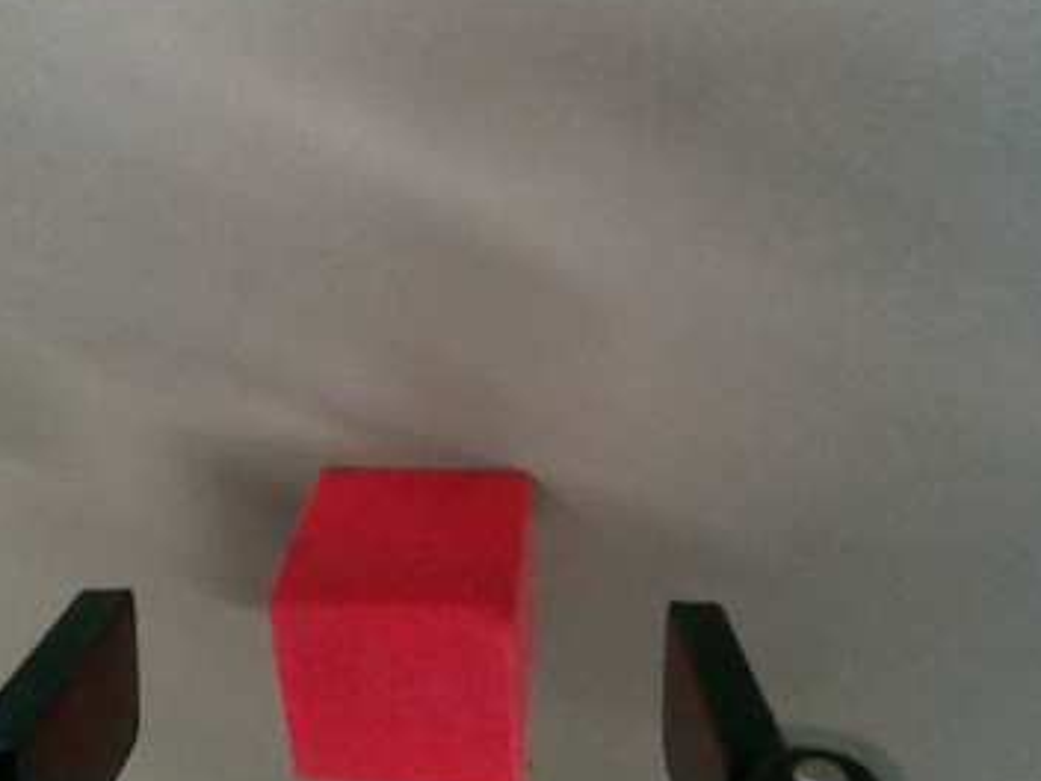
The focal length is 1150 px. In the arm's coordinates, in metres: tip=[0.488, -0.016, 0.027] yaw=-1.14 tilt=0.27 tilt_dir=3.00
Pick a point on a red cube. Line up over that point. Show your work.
Red cube: pixel (406, 584)
Going straight down, the gripper lands at: (398, 691)
Error right in the image ≈ 0.002 m
Error up in the image ≈ 0.022 m
Image right, in the arm's axes = (cos(yaw), sin(yaw)) = (cos(-1.14), sin(-1.14)) = (0.418, -0.909)
Image up, in the arm's axes = (-sin(yaw), cos(yaw)) = (0.909, 0.418)
Move = error right × image right + error up × image up = 0.002 × (0.418, -0.909) + 0.022 × (0.909, 0.418) = (0.021, 0.007) m
New position = tip + move = (0.488, -0.016) + (0.021, 0.007) = (0.509, -0.009) m
Length of the move = √(0.021² + 0.007²) = 0.022 m
Lined up to begin with (within 0.02 m)? 0.022 ≥ 0.02, so no
